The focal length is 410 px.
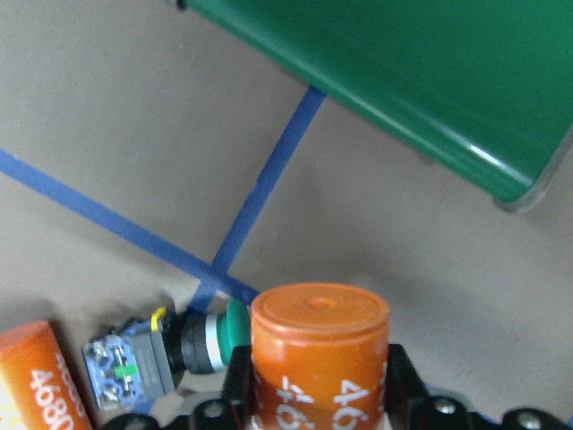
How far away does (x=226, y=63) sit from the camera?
0.699ft

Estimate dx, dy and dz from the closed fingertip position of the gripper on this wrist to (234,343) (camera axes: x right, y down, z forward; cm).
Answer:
(-3.8, 0.3, 3.6)

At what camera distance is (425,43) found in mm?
151

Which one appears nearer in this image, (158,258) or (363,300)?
(363,300)

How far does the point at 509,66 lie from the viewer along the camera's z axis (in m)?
0.154

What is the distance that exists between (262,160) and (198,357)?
105 mm

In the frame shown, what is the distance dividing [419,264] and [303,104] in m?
0.110

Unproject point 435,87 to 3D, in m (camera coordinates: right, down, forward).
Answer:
(0.054, -0.047, 0.153)

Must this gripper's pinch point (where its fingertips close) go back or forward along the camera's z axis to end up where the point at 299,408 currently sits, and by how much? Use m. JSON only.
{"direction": "back", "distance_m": 0.031}

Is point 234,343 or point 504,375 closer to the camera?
point 234,343

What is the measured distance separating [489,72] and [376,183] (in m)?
0.085

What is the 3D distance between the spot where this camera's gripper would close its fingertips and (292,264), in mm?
76

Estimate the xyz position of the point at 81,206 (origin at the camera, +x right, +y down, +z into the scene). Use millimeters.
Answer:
(-110, -4, 217)

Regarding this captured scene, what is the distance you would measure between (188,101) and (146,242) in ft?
0.255

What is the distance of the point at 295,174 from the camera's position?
0.732 ft

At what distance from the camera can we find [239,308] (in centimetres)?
21.0

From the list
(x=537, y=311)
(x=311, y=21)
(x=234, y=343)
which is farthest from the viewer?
(x=537, y=311)

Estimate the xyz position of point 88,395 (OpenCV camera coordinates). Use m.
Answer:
(-0.112, 0.100, 0.229)

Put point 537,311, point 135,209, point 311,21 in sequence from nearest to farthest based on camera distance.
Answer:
point 311,21, point 135,209, point 537,311

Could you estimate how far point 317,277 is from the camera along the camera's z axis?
232mm

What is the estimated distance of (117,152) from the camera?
0.708ft

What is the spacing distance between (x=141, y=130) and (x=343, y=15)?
0.121 meters

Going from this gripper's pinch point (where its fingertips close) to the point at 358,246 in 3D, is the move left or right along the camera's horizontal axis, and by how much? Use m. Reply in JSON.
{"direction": "right", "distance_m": 0.026}

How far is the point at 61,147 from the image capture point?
21.4cm

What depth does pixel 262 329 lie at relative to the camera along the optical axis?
0.133 m

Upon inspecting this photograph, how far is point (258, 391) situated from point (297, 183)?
0.115 meters

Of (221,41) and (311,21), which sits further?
(221,41)
